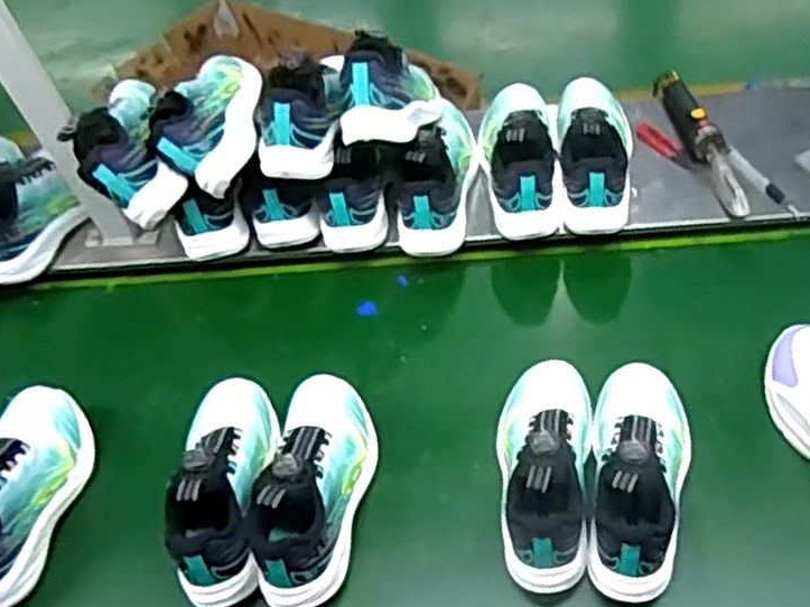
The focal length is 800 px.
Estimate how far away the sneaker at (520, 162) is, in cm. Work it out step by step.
Edges: (509, 85), (530, 239)
True span across the view ~ 18.9 cm
Apparent span = sqrt((530 - 509)**2 + (239 - 85)**2) = 155 px
Distance = focal length * true span / apparent span = 800 * 18.9 / 155 = 97.5 cm
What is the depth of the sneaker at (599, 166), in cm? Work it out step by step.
Edges: (588, 77), (597, 235)
True span across the view ~ 19.4 cm
Apparent span = sqrt((597 - 588)**2 + (235 - 77)**2) = 158 px
Distance = focal length * true span / apparent span = 800 * 19.4 / 158 = 98.2 cm
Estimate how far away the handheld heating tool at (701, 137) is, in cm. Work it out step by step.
Edges: (664, 73), (745, 218)
True span across the view ~ 21.2 cm
Apparent span = sqrt((745 - 664)**2 + (218 - 73)**2) = 166 px
Distance = focal length * true span / apparent span = 800 * 21.2 / 166 = 102.2 cm
